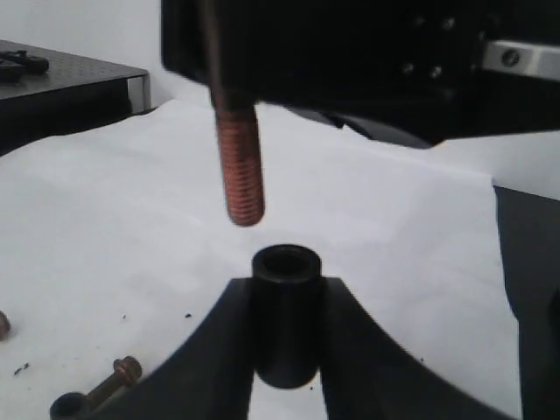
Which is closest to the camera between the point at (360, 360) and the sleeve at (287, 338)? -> The point at (360, 360)
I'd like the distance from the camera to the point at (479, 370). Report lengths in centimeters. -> About 31.3 cm
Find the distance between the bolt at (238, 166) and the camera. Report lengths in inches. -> About 3.7 in
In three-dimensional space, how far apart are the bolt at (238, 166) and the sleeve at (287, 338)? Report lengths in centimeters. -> About 4.4 cm
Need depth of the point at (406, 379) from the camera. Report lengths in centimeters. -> About 7.0 cm
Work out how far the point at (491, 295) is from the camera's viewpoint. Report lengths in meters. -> About 0.400 m
